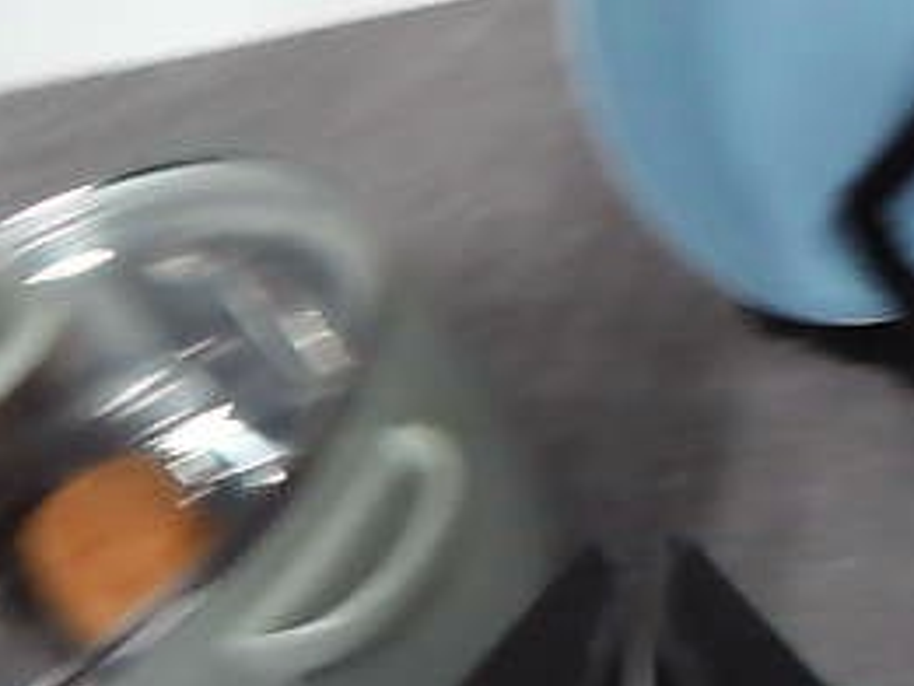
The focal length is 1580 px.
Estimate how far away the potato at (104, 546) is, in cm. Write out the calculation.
True size: about 4.9 cm
Edges: (40, 598), (176, 489)
Apparent size = sqrt((176 - 40)^2 + (598 - 489)^2) = 174 px
Depth = focal length * true size / apparent size = 1580 * 4.9 / 174 = 44.5 cm
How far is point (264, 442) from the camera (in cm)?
54.4
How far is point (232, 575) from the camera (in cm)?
37.9
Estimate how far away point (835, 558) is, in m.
0.481
